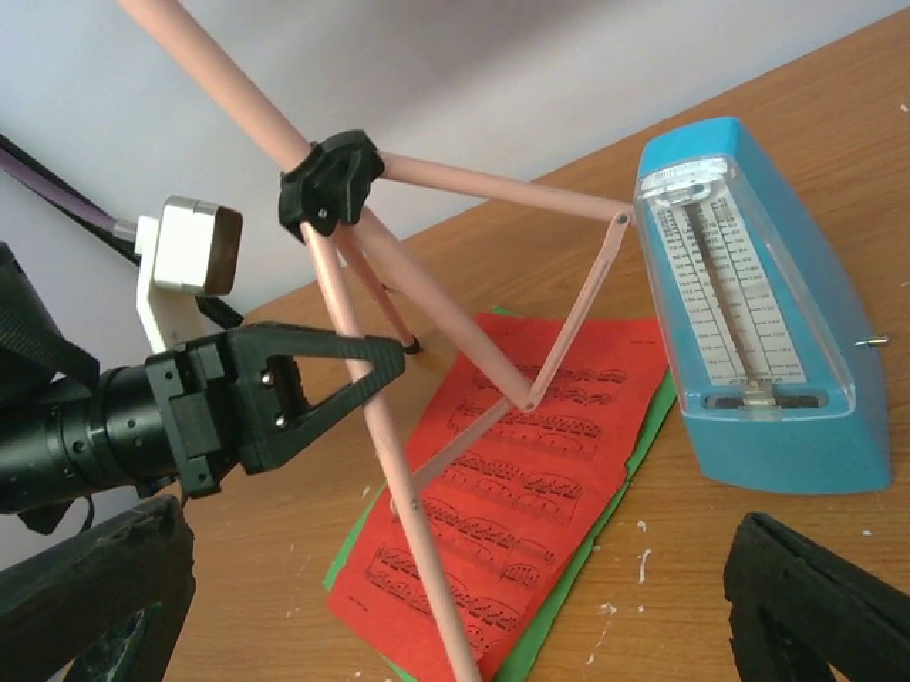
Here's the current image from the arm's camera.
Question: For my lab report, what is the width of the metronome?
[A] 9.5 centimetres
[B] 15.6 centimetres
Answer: [A]

